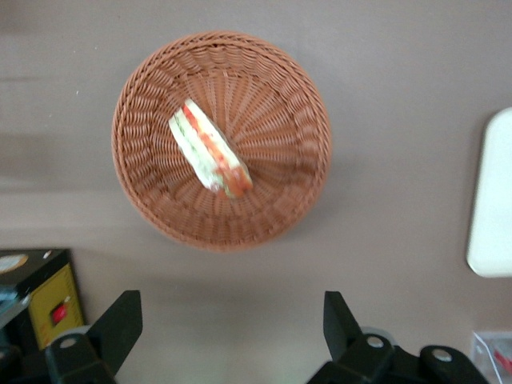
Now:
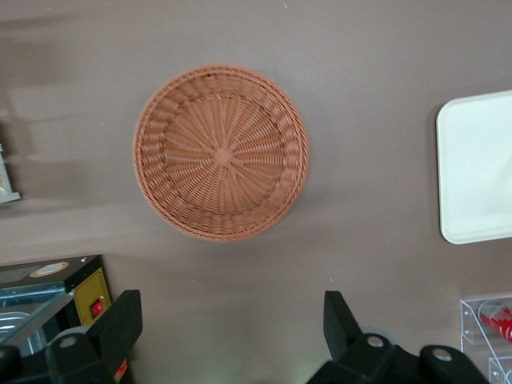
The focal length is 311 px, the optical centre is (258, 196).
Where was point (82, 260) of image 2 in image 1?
[45, 256]
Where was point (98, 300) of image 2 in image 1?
[61, 304]
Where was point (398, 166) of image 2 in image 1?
[431, 180]
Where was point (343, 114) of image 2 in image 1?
[375, 112]
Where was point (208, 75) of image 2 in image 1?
[214, 45]
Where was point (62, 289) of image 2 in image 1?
[14, 294]
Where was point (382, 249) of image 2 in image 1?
[396, 271]
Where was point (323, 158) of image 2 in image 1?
[344, 161]
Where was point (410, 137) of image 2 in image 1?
[451, 147]
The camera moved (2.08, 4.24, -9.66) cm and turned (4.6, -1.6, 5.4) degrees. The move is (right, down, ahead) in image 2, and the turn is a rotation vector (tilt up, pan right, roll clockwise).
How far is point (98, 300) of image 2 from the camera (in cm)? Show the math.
Match in image 1: (61, 304)
Lens distortion: small
Corrected for the turn = (61, 304) rotated by (-4.6, 1.6, -5.4) degrees = (79, 349)
Disparity in y = 349 - 300 = 49 px
Pixels from centre = 349 - 196 = 153 px
Depth = (focal length * move down - pixels from centre * move ahead) / disparity = (311 * 4.24 - 153 * (-9.66)) / 49 = (1318.64 - (-1477.98)) / 49 = 2796.62 / 49 = 57.1 cm
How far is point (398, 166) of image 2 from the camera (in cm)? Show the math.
Match in image 1: (431, 180)
Lens distortion: small
Corrected for the turn = (431, 180) rotated by (-4.6, 1.6, -5.4) degrees = (441, 188)
Disparity in x = 441 - 398 = 43 px
Pixels from centre = 441 - 258 = 183 px
Depth = (focal length * move right - pixels from centre * move ahead) / disparity = (311 * 2.08 - 183 * (-9.66)) / 43 = (646.88 - (-1767.78)) / 43 = 2414.66 / 43 = 56.2 cm
